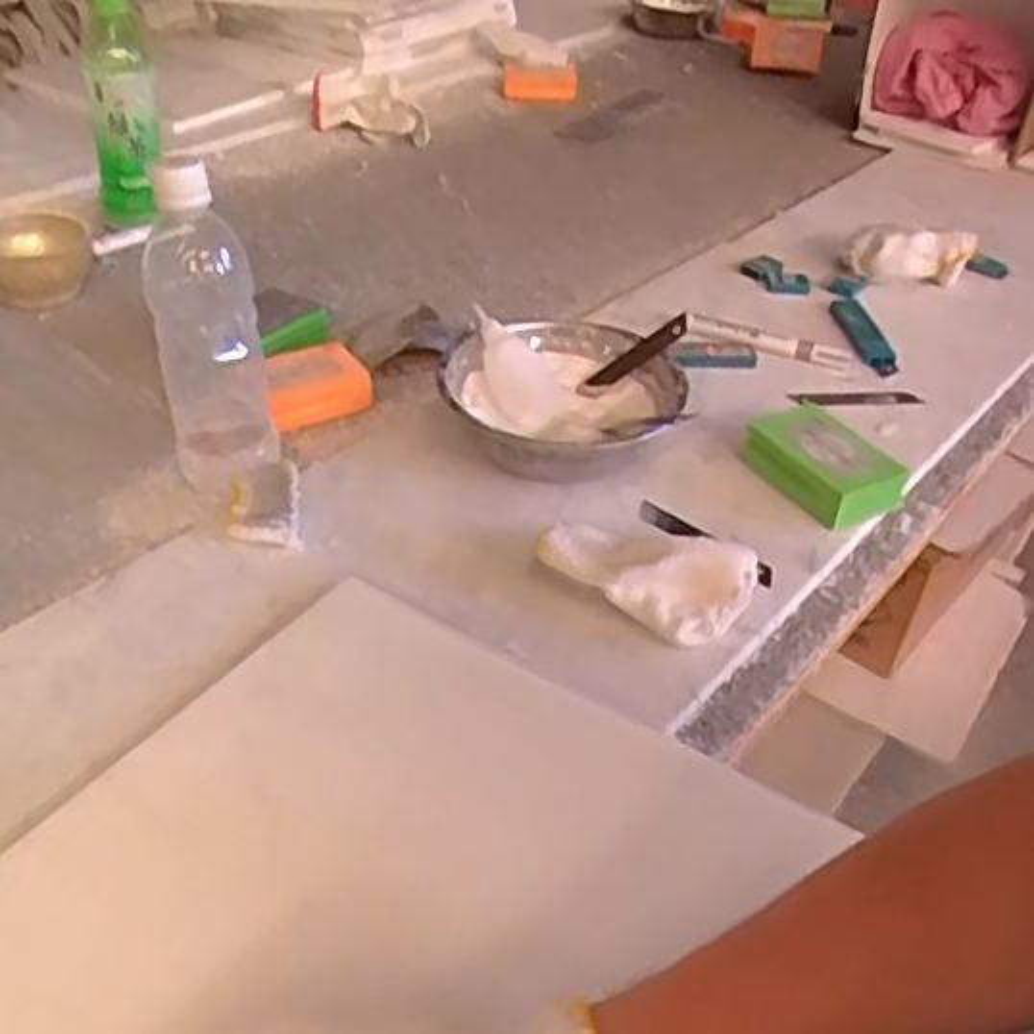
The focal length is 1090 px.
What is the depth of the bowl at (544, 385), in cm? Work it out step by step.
Edges: (442, 366), (685, 399)
Physical size across the view ≈ 16.7 cm
Size in pixels = √((685 − 442)² + (399 − 366)²) = 245 px
Depth = focal length × physical size / size in pixels = 1090 × 16.7 / 245 = 74.3 cm
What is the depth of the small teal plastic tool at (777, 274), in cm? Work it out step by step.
Edges: (744, 260), (807, 295)
Physical size across the view ≈ 6.3 cm
Size in pixels = √((807 − 744)² + (295 − 260)²) = 72 px
Depth = focal length × physical size / size in pixels = 1090 × 6.3 / 72 = 95.4 cm
